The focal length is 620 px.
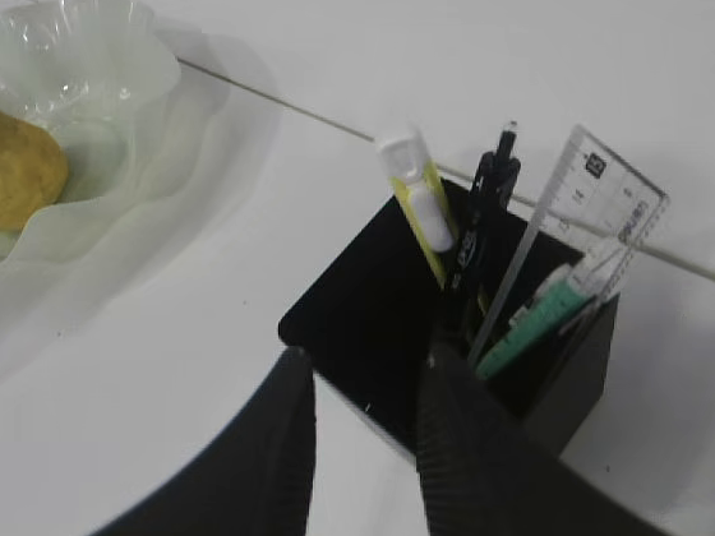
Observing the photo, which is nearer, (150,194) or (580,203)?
(580,203)

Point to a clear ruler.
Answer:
(581,215)

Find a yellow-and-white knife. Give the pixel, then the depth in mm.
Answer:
[418,212], 197 mm

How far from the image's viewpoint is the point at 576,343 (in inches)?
6.58

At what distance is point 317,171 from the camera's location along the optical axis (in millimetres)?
352

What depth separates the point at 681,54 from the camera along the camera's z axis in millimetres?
317

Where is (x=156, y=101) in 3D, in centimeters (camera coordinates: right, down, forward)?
(-10.9, -9.1, 33.9)

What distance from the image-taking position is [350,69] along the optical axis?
38.5 cm

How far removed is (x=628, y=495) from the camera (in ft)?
0.765

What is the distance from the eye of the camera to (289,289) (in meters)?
0.319

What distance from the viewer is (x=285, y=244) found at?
0.334m

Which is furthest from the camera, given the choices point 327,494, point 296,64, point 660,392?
point 296,64

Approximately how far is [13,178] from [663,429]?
0.347 m

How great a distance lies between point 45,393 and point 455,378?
29.4 centimetres

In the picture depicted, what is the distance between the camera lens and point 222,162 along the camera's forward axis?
0.379 meters

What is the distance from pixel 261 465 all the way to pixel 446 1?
1.222ft

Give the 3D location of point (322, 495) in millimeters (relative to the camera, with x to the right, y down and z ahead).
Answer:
(-14, 94, 266)

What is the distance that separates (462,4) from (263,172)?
0.164 m

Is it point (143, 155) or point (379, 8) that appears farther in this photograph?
point (379, 8)
